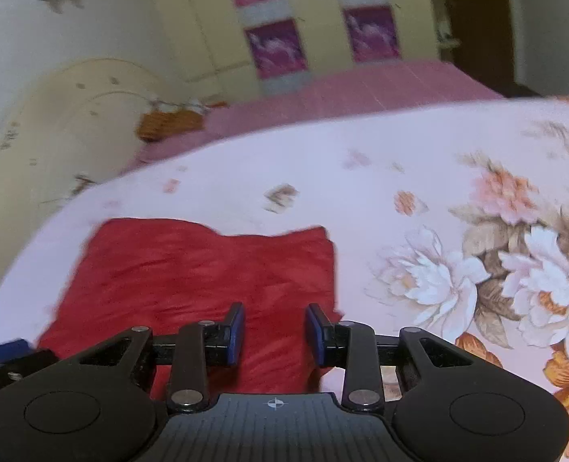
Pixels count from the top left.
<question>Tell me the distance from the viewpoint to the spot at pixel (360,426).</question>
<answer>~0.049 metres.</answer>
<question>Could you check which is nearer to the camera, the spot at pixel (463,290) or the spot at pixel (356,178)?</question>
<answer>The spot at pixel (463,290).</answer>
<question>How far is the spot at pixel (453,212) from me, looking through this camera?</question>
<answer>~0.265 metres.</answer>
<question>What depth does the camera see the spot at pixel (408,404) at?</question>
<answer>~0.053 metres.</answer>
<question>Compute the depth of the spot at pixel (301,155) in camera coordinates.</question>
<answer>~0.418 metres.</answer>
